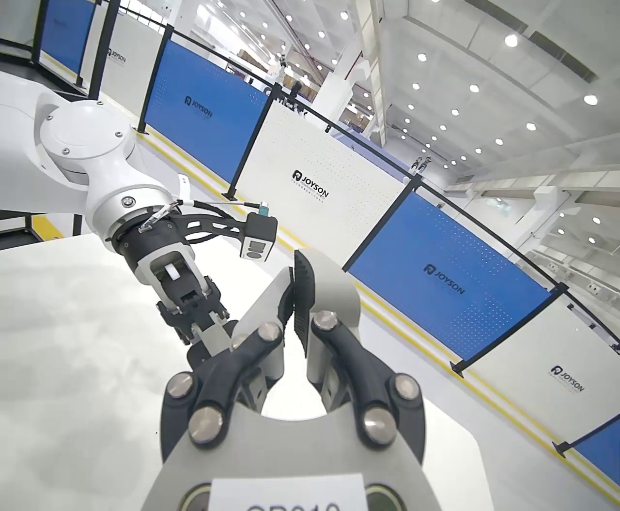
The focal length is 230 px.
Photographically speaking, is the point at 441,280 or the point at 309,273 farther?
the point at 441,280

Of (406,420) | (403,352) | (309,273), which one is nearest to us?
(406,420)

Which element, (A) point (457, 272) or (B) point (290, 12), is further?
(B) point (290, 12)

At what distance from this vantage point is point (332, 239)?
1.61m

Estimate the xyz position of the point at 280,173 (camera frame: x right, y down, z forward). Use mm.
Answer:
(-157, -502, 1589)

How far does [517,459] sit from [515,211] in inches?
154.49

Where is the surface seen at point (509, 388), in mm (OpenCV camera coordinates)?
(1711, 1162, 1867)

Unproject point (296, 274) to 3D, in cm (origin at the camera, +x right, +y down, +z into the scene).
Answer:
(-0.4, 1.2, 11.3)

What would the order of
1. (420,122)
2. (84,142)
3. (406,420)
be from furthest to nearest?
(420,122)
(84,142)
(406,420)

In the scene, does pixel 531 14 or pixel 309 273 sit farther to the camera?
pixel 531 14

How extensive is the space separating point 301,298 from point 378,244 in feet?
4.96

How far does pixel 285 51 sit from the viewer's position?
456.2 centimetres

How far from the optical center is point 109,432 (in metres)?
0.24

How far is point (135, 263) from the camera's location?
20.9 cm

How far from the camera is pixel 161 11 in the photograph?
2623 millimetres

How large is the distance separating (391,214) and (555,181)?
4.01 metres

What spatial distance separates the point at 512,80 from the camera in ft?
10.13

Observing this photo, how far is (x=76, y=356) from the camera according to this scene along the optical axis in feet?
0.92

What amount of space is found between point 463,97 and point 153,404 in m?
5.42

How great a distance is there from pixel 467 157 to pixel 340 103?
3226 millimetres

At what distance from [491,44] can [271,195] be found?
3781 mm

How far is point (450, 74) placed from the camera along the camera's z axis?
3.67 meters

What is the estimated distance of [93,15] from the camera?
160.7cm
